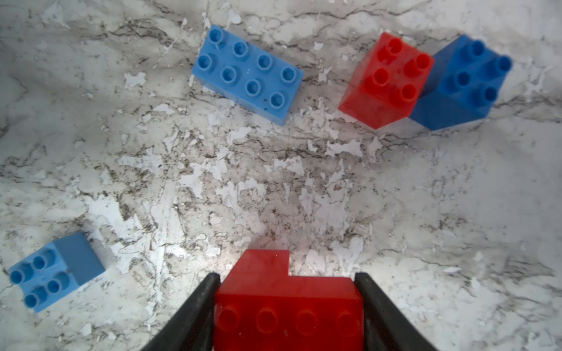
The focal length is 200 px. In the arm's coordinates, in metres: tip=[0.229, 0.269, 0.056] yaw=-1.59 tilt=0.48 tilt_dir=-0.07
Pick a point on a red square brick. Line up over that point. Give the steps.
Red square brick: at (386, 79)
Going straight down, the gripper lands at: (283, 287)
Gap right in the picture ≈ 0.054 m
Gap up in the picture ≈ 0.097 m
Picture right, in the arm's axes = (cos(yaw), sin(yaw)) = (cos(-1.59), sin(-1.59)) = (-0.019, -1.000)
Picture up, in the arm's axes = (-sin(yaw), cos(yaw)) = (1.000, -0.019)
Move = gap right × picture right + gap up × picture up = 0.054 × (-0.019, -1.000) + 0.097 × (1.000, -0.019) = (0.096, -0.056) m
Target = tip + move = (0.229, 0.269) + (0.096, -0.056) = (0.325, 0.213) m
Distance to move = √(0.096² + (-0.056)²) = 0.111 m
Lined up before the move (within 0.02 m)? 0.111 ≥ 0.02, so no
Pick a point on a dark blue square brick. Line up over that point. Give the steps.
Dark blue square brick: at (462, 81)
Going straight down, the gripper lands at: (283, 287)
Gap right in the picture ≈ 0.097 m
Gap up in the picture ≈ 0.098 m
Picture right, in the arm's axes = (cos(yaw), sin(yaw)) = (cos(-1.59), sin(-1.59)) = (-0.019, -1.000)
Picture up, in the arm's axes = (-sin(yaw), cos(yaw)) = (1.000, -0.019)
Move = gap right × picture right + gap up × picture up = 0.097 × (-0.019, -1.000) + 0.098 × (1.000, -0.019) = (0.096, -0.099) m
Target = tip + move = (0.229, 0.269) + (0.096, -0.099) = (0.325, 0.170) m
Distance to move = √(0.096² + (-0.099)²) = 0.138 m
Lined up before the move (within 0.02 m)? 0.138 ≥ 0.02, so no
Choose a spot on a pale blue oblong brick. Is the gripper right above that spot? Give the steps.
Pale blue oblong brick: at (247, 72)
Going straight down, the gripper lands at: (283, 287)
Gap right in the picture ≈ -0.022 m
Gap up in the picture ≈ 0.110 m
Picture right, in the arm's axes = (cos(yaw), sin(yaw)) = (cos(-1.59), sin(-1.59)) = (-0.019, -1.000)
Picture up, in the arm's axes = (-sin(yaw), cos(yaw)) = (1.000, -0.019)
Move = gap right × picture right + gap up × picture up = -0.022 × (-0.019, -1.000) + 0.110 × (1.000, -0.019) = (0.110, 0.020) m
Target = tip + move = (0.229, 0.269) + (0.110, 0.020) = (0.339, 0.289) m
Distance to move = √(0.110² + 0.020²) = 0.112 m
Lined up (within 0.02 m)? 0.112 ≥ 0.02, so no
